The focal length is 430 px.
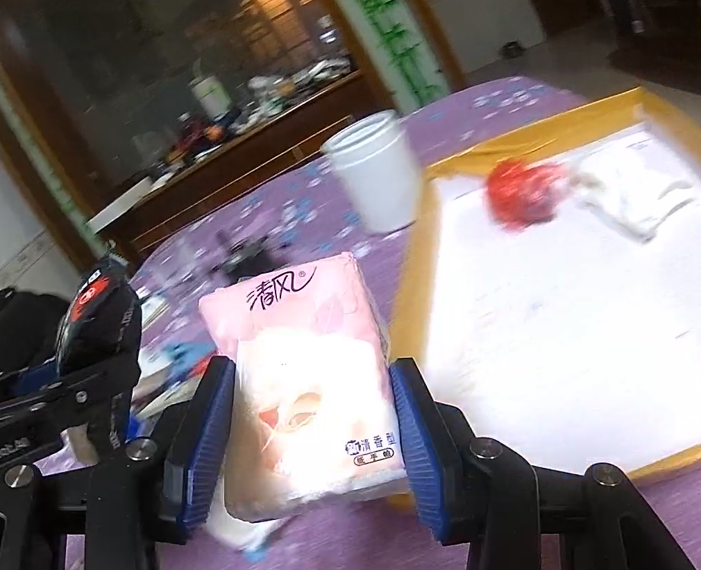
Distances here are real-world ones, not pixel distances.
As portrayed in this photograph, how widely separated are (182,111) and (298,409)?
163.3 cm

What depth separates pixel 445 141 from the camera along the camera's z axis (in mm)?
583

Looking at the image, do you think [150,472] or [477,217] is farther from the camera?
[477,217]

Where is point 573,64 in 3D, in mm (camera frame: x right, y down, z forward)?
(1915, -1778, 2866)

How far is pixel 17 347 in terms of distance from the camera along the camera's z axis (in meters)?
1.17

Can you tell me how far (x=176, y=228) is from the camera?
149.6 centimetres

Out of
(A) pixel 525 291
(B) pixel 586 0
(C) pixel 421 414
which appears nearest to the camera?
(C) pixel 421 414

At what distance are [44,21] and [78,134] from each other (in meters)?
0.55

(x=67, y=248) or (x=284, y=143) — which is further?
(x=67, y=248)

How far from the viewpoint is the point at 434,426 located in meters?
0.09

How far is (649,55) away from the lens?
81.42 inches

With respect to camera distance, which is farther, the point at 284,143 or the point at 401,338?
the point at 284,143

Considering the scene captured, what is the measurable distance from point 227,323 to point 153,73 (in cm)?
163.6

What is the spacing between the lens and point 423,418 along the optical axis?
0.299ft

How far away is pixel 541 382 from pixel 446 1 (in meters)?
4.63

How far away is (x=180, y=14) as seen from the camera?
1.23m

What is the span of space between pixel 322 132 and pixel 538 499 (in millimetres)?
1351

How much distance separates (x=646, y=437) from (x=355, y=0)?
1472 mm

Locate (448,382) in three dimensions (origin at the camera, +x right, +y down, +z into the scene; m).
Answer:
(0.058, 0.057, 0.242)

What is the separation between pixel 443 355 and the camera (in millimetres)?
261

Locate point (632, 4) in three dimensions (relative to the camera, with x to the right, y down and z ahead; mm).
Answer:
(2104, -1925, 2061)

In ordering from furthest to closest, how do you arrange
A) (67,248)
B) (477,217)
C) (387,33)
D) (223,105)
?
(67,248), (223,105), (387,33), (477,217)

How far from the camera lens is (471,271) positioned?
31.0 centimetres
